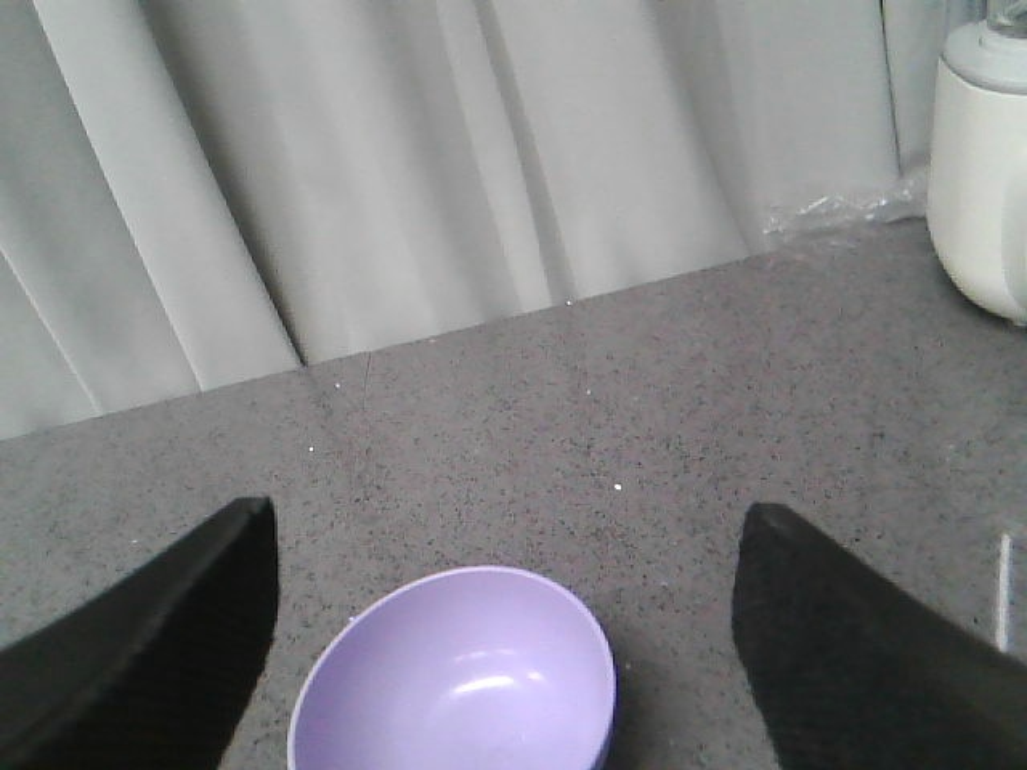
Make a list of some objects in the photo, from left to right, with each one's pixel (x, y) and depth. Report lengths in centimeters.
1. white curtain: [194, 196]; 64.0 cm
2. purple bowl: [478, 668]; 37.4 cm
3. clear plastic bag: [907, 199]; 69.8 cm
4. white electric kettle: [978, 188]; 49.6 cm
5. white stick: [1002, 608]; 36.6 cm

